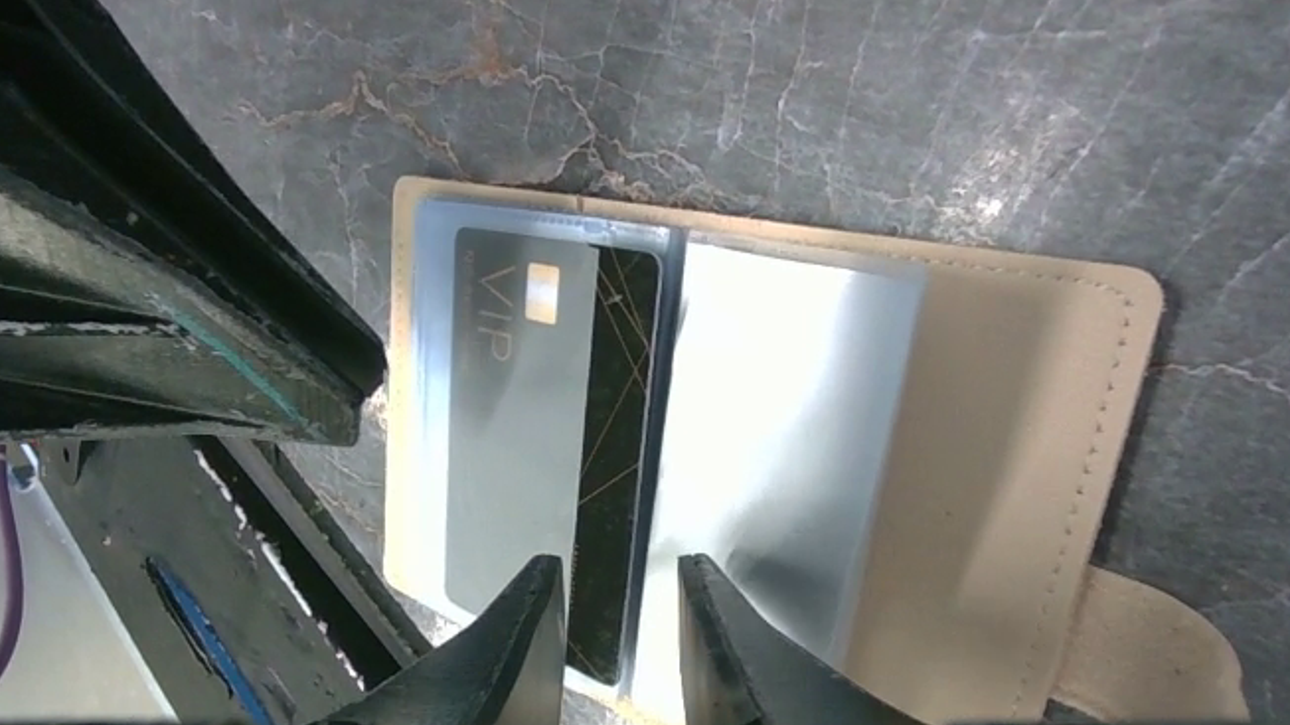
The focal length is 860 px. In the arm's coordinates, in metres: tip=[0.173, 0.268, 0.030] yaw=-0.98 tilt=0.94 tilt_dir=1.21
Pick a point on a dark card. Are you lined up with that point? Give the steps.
Dark card: pixel (615, 471)
Where the gripper would land if it went straight down: (669, 554)
Gap right in the image ≈ -0.013 m
Gap up in the image ≈ 0.015 m
Image right, in the arm's axes = (cos(yaw), sin(yaw)) = (cos(-0.98), sin(-0.98)) = (0.557, -0.830)
Image up, in the arm's axes = (-sin(yaw), cos(yaw)) = (0.830, 0.557)
Move = gap right × image right + gap up × image up = -0.013 × (0.557, -0.830) + 0.015 × (0.830, 0.557) = (0.005, 0.019) m
Target = tip + move = (0.173, 0.268) + (0.005, 0.019) = (0.178, 0.287) m
Length of the move = √(0.005² + 0.019²) = 0.01965 m
Lined up (within 0.02 m)? 0.01965 < 0.02, so yes
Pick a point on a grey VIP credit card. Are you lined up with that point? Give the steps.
Grey VIP credit card: pixel (516, 433)
Where the gripper would land if it went straight down: (669, 554)
Gap right in the image ≈ -0.039 m
Gap up in the image ≈ 0.020 m
Image right, in the arm's axes = (cos(yaw), sin(yaw)) = (cos(-0.98), sin(-0.98)) = (0.557, -0.830)
Image up, in the arm's axes = (-sin(yaw), cos(yaw)) = (0.830, 0.557)
Move = gap right × image right + gap up × image up = -0.039 × (0.557, -0.830) + 0.020 × (0.830, 0.557) = (-0.005, 0.044) m
Target = tip + move = (0.173, 0.268) + (-0.005, 0.044) = (0.168, 0.312) m
Length of the move = √((-0.005)² + 0.044²) = 0.044 m
Lined up (within 0.02 m)? 0.044 ≥ 0.02, so no
